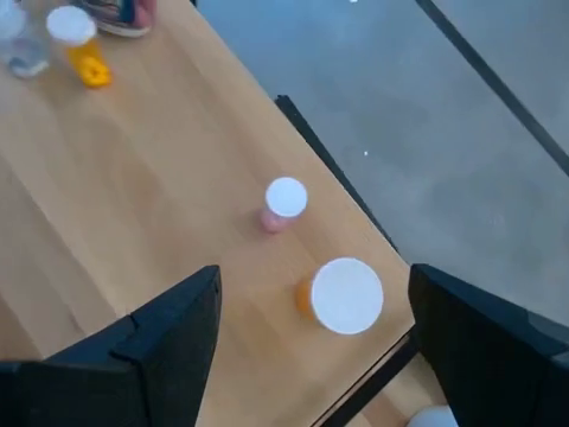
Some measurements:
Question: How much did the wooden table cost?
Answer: I can't tell from the photo.

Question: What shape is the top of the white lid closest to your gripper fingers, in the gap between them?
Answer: It is round.

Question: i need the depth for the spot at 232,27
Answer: 1491 mm

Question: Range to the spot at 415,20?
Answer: 1643 mm

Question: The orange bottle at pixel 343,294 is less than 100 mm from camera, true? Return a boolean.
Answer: false

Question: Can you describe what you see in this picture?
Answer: I see a wooden table with several small white-capped containers on it, a grey floor beyond the edge, and the dark fingers of my gripper at the bottom.

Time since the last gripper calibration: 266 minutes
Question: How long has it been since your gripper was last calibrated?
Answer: 266 minutes

